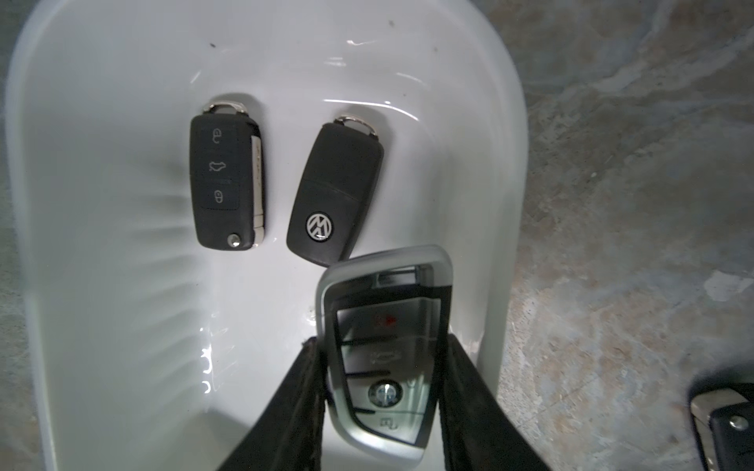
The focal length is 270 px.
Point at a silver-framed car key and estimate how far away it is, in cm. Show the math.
Location: (226, 138)
Edges: (223, 100), (229, 250)
Apparent span = sqrt((229 - 223)**2 + (250 - 100)**2) = 150 px
Real span ~ 7.2 cm
Distance = focal length * real span / apparent span = 270 * 7.2 / 150 = 13.0 cm
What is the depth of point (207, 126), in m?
0.127
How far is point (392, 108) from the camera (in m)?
0.129
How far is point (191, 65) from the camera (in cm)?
13.5
